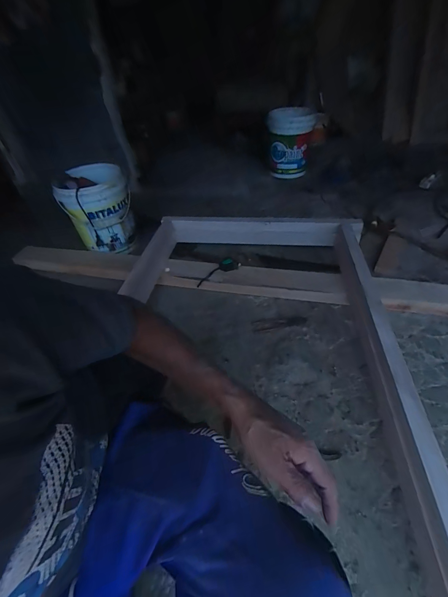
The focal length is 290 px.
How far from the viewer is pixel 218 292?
1.175 metres

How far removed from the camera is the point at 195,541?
285mm

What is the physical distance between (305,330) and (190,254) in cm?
65.0

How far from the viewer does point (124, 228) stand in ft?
4.599

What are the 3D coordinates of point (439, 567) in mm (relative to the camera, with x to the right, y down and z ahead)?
(425, 530, 566)

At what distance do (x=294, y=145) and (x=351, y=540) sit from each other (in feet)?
6.214

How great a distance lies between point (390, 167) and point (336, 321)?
5.423 ft

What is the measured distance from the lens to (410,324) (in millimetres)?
1010

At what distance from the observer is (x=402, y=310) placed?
3.416 ft

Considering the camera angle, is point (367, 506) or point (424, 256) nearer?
point (367, 506)

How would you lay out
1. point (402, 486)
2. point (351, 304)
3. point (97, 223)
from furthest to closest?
1. point (97, 223)
2. point (351, 304)
3. point (402, 486)

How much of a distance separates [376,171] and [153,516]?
2453mm

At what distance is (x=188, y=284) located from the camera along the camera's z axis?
1192 mm

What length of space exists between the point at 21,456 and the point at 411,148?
8.588 ft

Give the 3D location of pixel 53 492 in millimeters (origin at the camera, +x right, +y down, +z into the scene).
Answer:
(-131, 149, 220)

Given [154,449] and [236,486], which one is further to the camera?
[154,449]

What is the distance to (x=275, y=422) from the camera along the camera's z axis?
328 millimetres

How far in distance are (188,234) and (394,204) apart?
1.151m

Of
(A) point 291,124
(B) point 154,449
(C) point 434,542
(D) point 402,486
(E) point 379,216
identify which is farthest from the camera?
(A) point 291,124

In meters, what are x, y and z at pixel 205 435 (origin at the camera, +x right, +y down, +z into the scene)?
(-0.022, 0.168, 0.351)

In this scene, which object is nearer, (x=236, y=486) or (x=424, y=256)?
(x=236, y=486)

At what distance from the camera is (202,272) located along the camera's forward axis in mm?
1203

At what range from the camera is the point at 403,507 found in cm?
64.7
